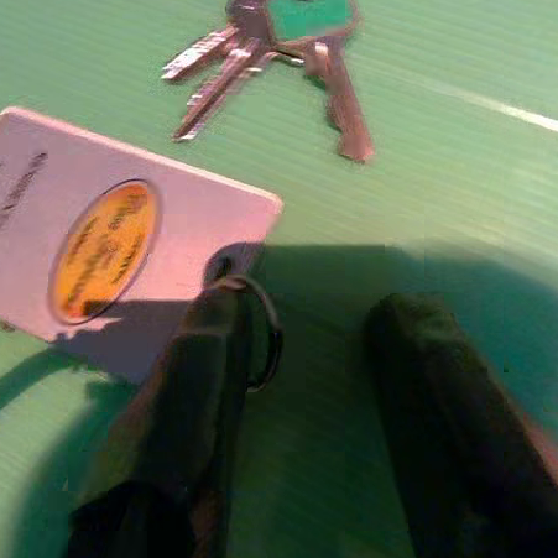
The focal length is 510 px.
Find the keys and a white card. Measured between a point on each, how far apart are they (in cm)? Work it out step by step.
Keys: at (280, 38), depth ≈ 11.9 cm
White card: at (82, 244), depth ≈ 11.8 cm
Gap in the image plane ≈ 6.7 cm
Depth gap = 11.9 - 11.8 = 0.1 cm
Distance = √(gap in the image plane² + depth gap²) = √(6.7² + 0.1²) = 6.7 cm
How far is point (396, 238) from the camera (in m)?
0.107
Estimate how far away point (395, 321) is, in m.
0.093
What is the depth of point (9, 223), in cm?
12.4
